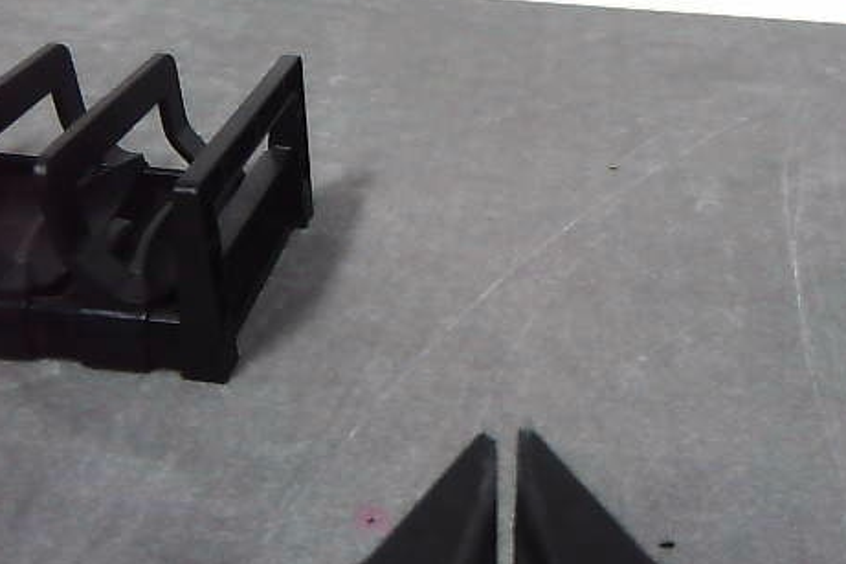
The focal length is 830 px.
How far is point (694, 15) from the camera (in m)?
0.689
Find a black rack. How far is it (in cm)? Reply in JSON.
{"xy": [87, 254], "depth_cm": 28.1}
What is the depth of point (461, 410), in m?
0.291
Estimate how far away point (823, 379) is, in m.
0.318
